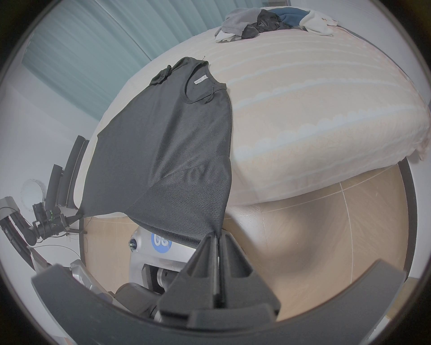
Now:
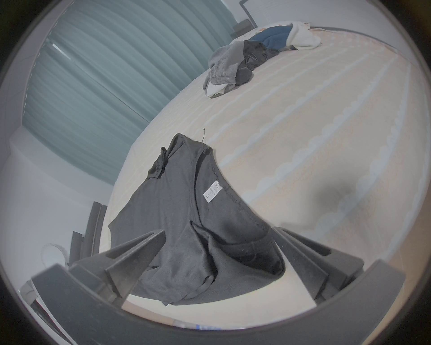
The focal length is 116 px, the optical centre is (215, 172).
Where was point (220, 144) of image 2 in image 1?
[213, 65]
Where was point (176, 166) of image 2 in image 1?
[177, 75]
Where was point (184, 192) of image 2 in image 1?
[179, 85]
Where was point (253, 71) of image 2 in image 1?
[260, 33]
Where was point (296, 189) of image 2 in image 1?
[251, 77]
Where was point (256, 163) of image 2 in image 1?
[233, 69]
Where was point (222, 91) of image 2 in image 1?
[229, 39]
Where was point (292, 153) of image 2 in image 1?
[256, 66]
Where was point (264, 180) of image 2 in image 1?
[234, 74]
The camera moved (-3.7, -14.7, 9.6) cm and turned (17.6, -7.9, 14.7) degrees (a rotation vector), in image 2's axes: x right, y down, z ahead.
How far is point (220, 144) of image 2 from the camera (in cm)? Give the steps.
In image 1: (213, 65)
Lens distortion: too large to triangulate
Estimated depth ≈ 22.1 cm
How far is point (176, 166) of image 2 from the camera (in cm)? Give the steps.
In image 1: (177, 75)
Lens distortion: too large to triangulate
Estimated depth ≈ 27.6 cm
